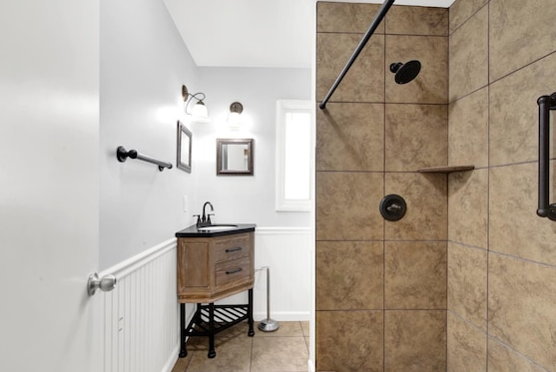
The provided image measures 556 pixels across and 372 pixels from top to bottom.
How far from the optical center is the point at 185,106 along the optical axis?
2.28m

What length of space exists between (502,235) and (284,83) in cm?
215

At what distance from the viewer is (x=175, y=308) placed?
6.40ft

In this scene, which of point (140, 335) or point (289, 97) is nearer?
point (140, 335)

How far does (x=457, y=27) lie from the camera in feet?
5.48

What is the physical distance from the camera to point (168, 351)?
5.88 ft

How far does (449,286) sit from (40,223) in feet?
6.39

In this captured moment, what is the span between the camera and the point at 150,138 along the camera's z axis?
157cm

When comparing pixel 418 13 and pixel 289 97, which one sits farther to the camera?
pixel 289 97

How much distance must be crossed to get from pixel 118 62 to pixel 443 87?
1788 millimetres

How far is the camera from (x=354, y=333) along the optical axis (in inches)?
64.9

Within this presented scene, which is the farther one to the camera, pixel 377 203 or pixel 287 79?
pixel 287 79

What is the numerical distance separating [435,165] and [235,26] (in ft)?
5.58

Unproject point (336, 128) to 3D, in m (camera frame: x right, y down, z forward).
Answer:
(0.35, -0.35, 1.70)

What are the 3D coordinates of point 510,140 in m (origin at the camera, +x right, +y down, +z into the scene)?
(1.05, -0.21, 1.29)

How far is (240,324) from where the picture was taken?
247 cm

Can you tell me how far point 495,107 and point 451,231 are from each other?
712 millimetres

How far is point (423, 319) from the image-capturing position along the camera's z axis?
1665 mm

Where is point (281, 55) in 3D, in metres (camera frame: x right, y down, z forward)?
(0.03, -1.17, 2.52)

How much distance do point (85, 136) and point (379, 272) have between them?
1.62 meters

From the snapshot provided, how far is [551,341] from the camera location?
3.54ft

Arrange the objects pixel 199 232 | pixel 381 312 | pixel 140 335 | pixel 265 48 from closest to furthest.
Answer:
pixel 140 335 → pixel 381 312 → pixel 199 232 → pixel 265 48

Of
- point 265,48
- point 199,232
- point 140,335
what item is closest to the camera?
point 140,335
